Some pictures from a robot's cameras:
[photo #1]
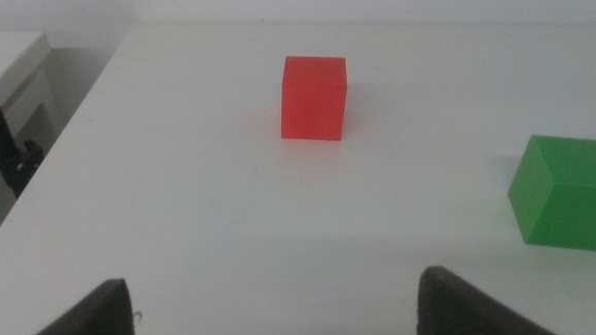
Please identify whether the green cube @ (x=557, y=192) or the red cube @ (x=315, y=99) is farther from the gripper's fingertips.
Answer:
red cube
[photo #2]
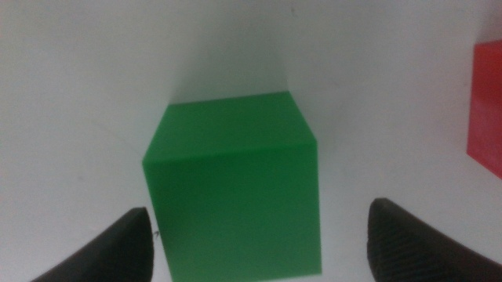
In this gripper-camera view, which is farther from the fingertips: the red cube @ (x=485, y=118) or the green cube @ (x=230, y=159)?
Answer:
red cube
